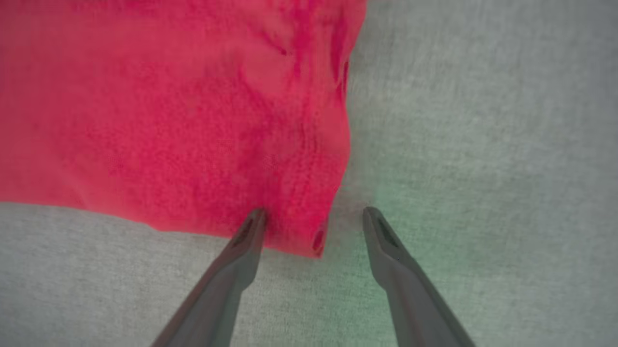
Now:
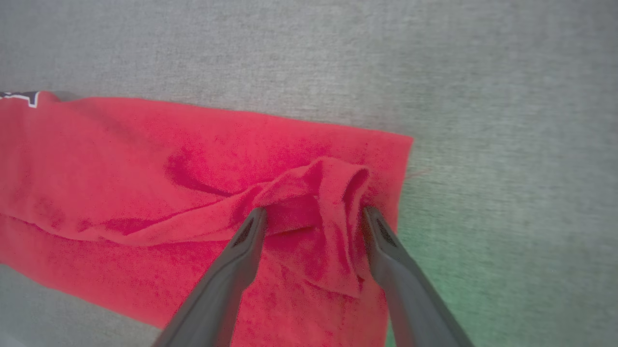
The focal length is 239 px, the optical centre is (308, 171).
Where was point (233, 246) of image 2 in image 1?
on the gripper
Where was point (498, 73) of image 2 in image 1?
[488, 154]
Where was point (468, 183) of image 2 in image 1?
[442, 259]
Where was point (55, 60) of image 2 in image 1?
out of view
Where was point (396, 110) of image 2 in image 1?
[387, 183]
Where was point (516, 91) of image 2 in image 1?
[499, 175]
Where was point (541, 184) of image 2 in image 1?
[500, 261]
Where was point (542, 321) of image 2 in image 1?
out of view
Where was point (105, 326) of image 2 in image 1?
out of view
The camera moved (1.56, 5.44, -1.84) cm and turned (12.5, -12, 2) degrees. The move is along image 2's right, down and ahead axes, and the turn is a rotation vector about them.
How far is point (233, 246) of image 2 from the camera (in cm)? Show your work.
In image 1: it moves with the camera, so can't triangulate
Depth ≈ 8.3 cm
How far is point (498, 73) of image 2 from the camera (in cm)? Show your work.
In image 1: (488, 154)
Lens distortion: small
With the camera's turn undone = (488, 154) rotated by (-12.5, 12, -2) degrees = (584, 200)
Parallax in y = 200 − 73 = 127 px
Pixels from centre = 200 − 171 = 29 px
Depth = (focal length × move down − pixels from centre × move ahead) ÷ parallax = (239 × 5.44 − 29 × (-1.84)) ÷ 127 = (1300.16 − (-53.36)) ÷ 127 = 1353.52 ÷ 127 = 10.7 cm
